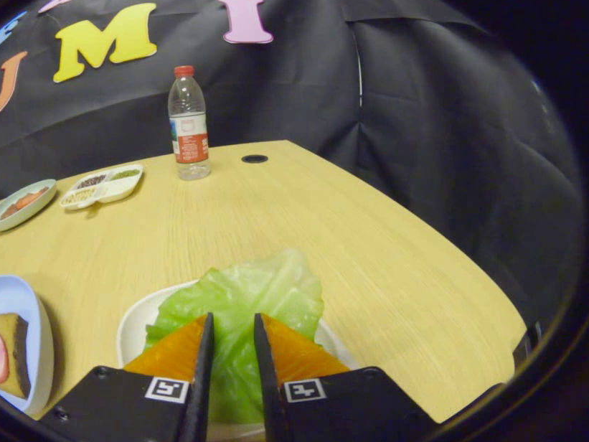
Range to the white tray at pixel <131, 330>?
Options: 12.0 cm | 1.8 cm | 6.4 cm | 3.4 cm
Answer:
12.0 cm
Identify whichever of the divided dish at pixel <102, 185> and the desk at pixel <352, 247> lies farther from the camera.
Options: the desk | the divided dish
Answer:
the divided dish
Estimate the distance between the camera and pixel <184, 328>.
Options: 36.8 cm | 20.2 cm | 11.1 cm | 67.0 cm
Answer:
11.1 cm
